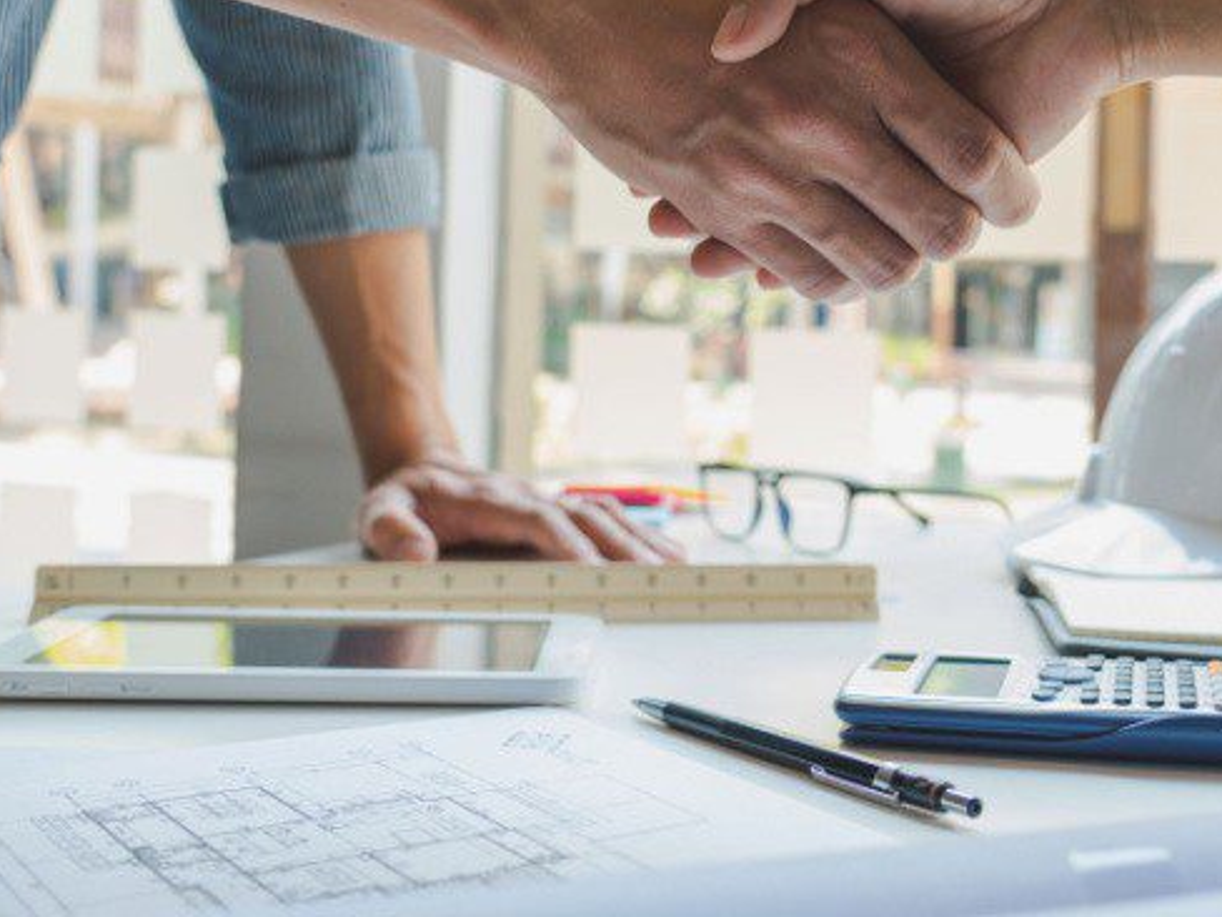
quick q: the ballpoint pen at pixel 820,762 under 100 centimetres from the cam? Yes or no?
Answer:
yes
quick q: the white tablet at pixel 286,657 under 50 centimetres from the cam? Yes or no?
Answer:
no
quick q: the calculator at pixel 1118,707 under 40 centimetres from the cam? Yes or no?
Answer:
no
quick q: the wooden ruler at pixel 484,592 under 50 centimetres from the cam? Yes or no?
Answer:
no
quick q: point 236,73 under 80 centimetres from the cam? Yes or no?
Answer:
no
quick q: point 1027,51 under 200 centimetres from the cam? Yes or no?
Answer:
yes
